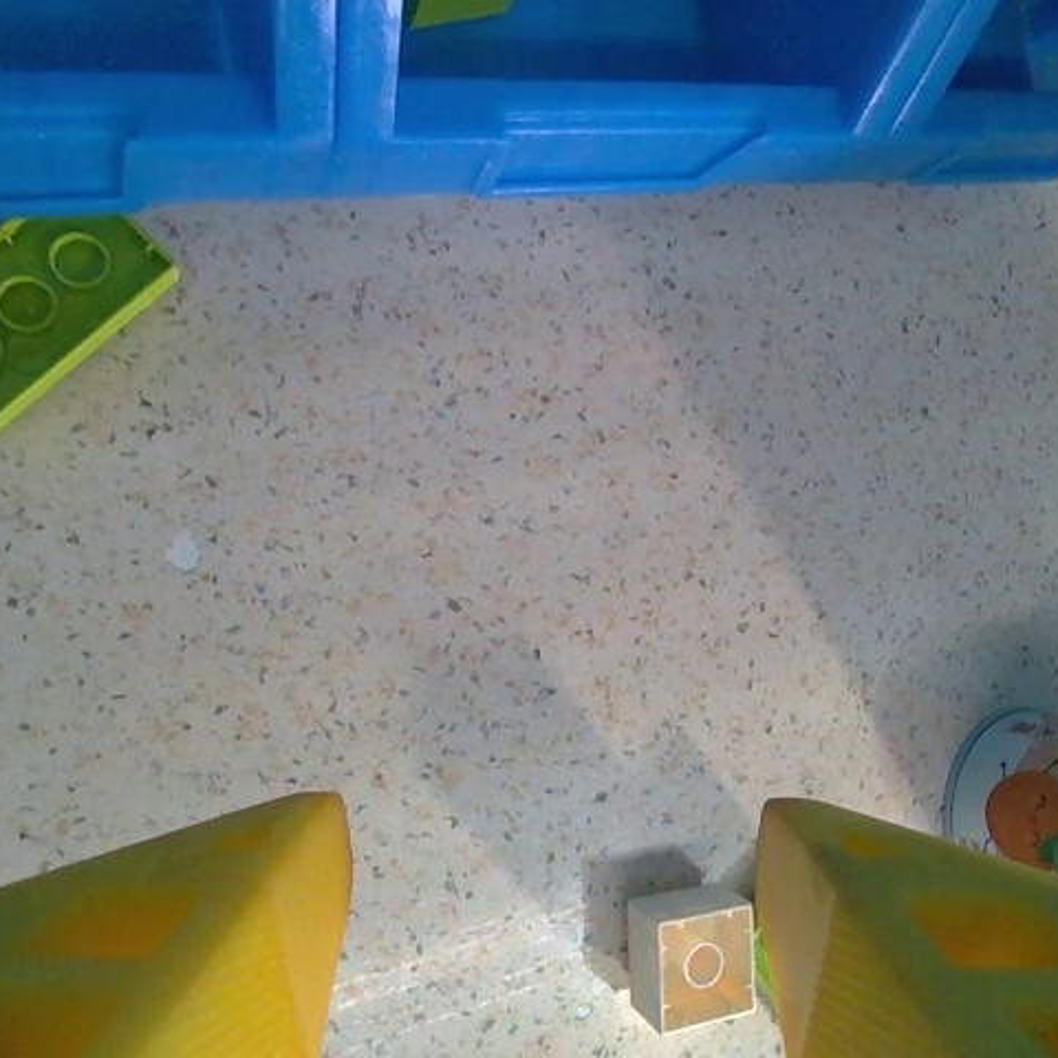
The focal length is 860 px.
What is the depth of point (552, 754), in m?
0.253
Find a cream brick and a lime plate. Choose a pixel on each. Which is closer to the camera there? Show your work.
Cream brick: pixel (688, 957), depth ≈ 24.3 cm
Lime plate: pixel (18, 318), depth ≈ 19.8 cm
Comparison: 19.8 < 24.3
Closer to the camera: lime plate
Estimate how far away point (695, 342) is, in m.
0.278
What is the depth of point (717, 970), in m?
0.246
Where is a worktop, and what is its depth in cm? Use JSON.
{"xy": [563, 552], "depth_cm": 25.8}
